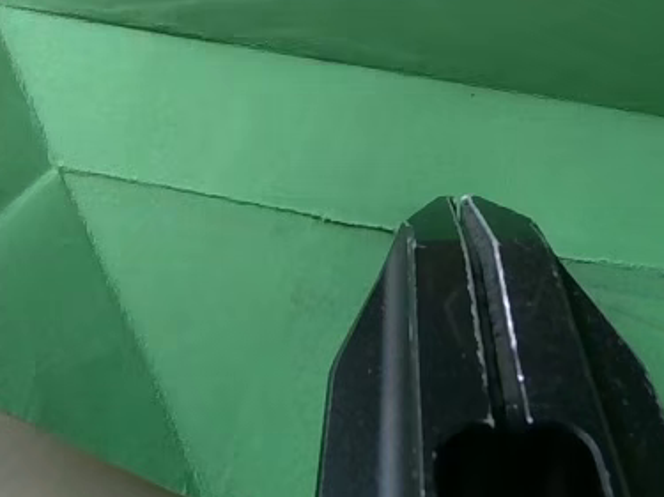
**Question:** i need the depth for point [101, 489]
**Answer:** ~9.1 cm

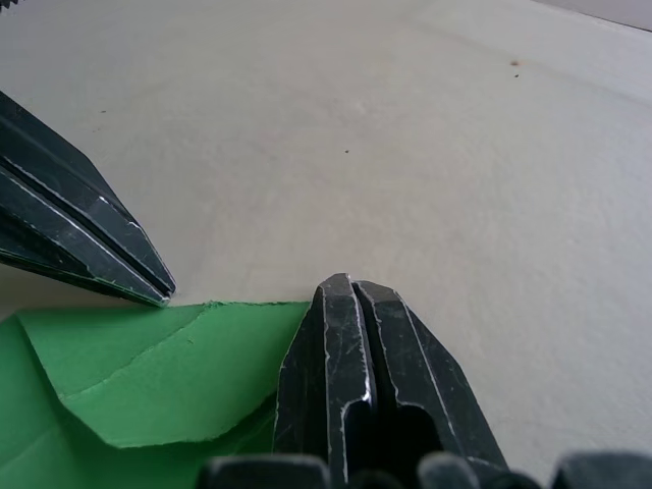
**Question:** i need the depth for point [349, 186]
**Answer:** ~13.1 cm

